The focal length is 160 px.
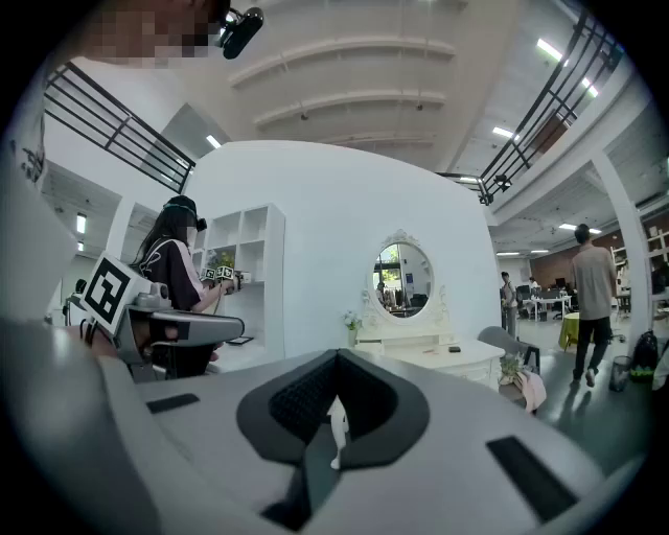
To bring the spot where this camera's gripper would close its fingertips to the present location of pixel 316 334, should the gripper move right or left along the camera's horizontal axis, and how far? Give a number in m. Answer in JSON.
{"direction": "left", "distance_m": 0.155}

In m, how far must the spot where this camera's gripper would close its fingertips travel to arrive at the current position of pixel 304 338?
1.170

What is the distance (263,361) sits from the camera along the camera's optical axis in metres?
0.939

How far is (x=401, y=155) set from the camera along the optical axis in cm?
376.3

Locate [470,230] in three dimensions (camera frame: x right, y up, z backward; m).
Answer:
(1.125, 0.339, -1.075)

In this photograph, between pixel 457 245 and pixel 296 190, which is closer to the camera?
pixel 457 245

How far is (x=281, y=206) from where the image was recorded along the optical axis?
1.324 meters

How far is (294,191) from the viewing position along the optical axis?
1329 millimetres

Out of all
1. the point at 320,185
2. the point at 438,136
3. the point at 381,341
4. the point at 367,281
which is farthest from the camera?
the point at 438,136

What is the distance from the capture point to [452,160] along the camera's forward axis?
3295 millimetres

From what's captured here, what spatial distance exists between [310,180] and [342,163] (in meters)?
0.337

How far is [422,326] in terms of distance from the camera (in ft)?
3.353

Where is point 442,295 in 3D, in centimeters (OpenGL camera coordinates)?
(77.0, -18.1, -102.4)

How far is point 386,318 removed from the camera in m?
1.062

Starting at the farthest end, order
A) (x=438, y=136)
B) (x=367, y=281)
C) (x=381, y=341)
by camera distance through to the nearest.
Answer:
1. (x=438, y=136)
2. (x=367, y=281)
3. (x=381, y=341)

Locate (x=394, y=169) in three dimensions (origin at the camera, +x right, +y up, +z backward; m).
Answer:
(0.518, 0.915, -1.243)

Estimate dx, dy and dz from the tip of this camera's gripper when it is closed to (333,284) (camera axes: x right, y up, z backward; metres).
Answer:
(-0.019, -0.055, -1.076)

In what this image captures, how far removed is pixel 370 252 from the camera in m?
1.169

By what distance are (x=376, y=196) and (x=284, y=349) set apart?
1456 mm

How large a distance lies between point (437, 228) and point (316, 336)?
127.4 cm

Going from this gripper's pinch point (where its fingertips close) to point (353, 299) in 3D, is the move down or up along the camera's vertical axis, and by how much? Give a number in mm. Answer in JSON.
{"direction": "down", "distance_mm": 161}

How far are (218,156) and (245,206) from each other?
4.056 ft

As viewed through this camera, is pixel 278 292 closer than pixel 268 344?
No

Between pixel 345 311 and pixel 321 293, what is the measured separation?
0.230 metres

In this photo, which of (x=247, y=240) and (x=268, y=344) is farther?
(x=247, y=240)

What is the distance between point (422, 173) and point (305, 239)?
1.216 m

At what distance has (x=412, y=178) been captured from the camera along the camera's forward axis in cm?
120.8
